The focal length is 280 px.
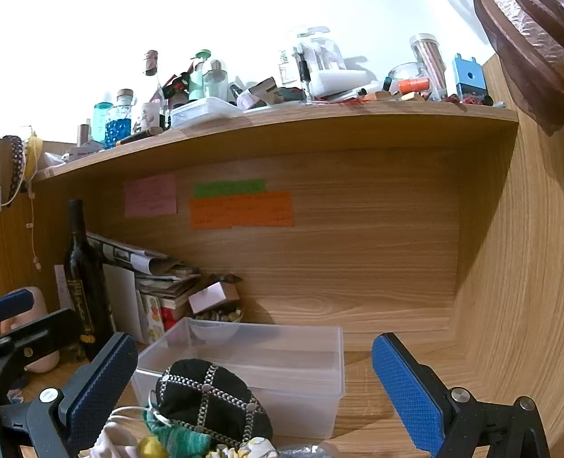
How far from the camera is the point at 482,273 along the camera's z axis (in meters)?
0.34

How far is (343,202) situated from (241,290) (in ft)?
0.84

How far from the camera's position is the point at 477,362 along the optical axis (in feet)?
1.01

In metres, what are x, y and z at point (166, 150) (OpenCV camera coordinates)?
(-0.151, -0.109, 0.340)

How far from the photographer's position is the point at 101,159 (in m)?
0.32

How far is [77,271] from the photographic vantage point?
0.35m

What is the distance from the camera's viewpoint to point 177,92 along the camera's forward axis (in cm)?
44.9

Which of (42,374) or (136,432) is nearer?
(136,432)

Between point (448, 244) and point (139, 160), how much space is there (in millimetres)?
536

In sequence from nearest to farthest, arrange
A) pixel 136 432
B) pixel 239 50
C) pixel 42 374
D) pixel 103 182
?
pixel 136 432 < pixel 42 374 < pixel 239 50 < pixel 103 182

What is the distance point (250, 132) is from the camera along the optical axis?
0.995ft

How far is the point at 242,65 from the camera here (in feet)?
1.54

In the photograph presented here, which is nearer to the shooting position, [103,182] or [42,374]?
[42,374]

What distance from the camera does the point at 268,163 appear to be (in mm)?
495

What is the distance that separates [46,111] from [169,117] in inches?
27.67

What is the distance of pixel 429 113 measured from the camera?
0.787ft

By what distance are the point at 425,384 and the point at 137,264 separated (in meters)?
0.46

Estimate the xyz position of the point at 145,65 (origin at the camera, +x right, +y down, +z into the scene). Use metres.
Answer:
(-0.200, -0.261, 0.340)

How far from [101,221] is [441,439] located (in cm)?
71.9

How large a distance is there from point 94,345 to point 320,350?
1.229 feet

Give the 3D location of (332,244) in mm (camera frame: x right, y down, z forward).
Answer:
(91, 27, 491)

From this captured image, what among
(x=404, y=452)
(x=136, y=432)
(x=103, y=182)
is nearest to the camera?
(x=404, y=452)

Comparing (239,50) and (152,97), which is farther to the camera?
(239,50)
